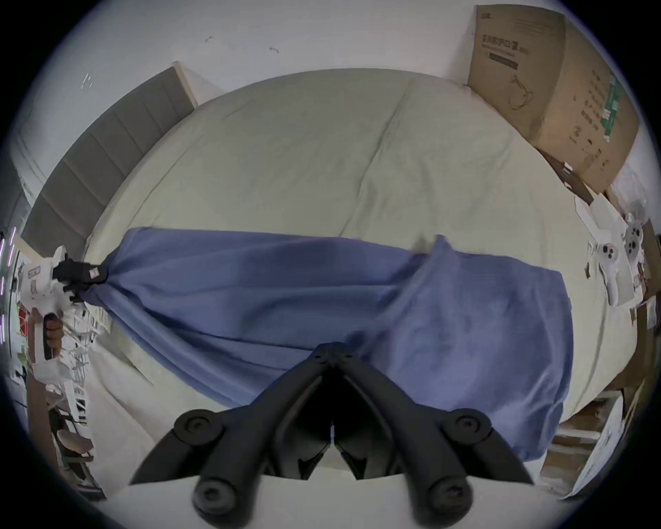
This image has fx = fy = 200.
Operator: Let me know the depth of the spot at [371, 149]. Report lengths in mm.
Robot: 245 millimetres, roughly.
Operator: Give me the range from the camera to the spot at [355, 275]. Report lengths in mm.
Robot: About 168 millimetres from the camera.
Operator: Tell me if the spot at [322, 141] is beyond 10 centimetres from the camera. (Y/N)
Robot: Y
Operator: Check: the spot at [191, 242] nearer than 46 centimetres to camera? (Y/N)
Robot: Y
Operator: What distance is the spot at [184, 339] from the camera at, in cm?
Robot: 16.3 centimetres from the camera.
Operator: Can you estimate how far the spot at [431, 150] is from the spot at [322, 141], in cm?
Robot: I'd say 16.9 centimetres.
